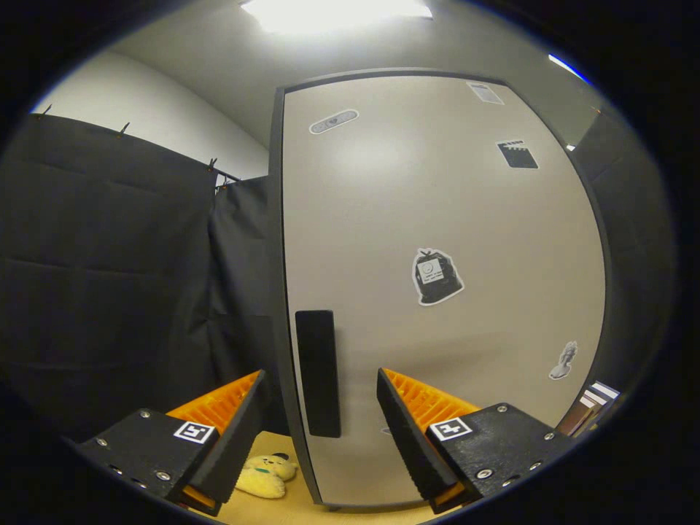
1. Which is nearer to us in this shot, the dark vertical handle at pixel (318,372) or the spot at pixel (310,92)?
Weighing the dark vertical handle at pixel (318,372) against the spot at pixel (310,92) for camera distance, the nearer is the dark vertical handle at pixel (318,372).
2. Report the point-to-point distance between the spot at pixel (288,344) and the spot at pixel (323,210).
A straight line from the spot at pixel (288,344) to the spot at pixel (323,210) would be 5.8 inches long.
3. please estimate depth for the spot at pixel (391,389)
Seen from the camera, the spot at pixel (391,389) lies at a depth of 4.5 inches.
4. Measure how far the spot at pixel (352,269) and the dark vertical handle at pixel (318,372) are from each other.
The Euclidean distance from the spot at pixel (352,269) to the dark vertical handle at pixel (318,372) measures 4.1 inches.
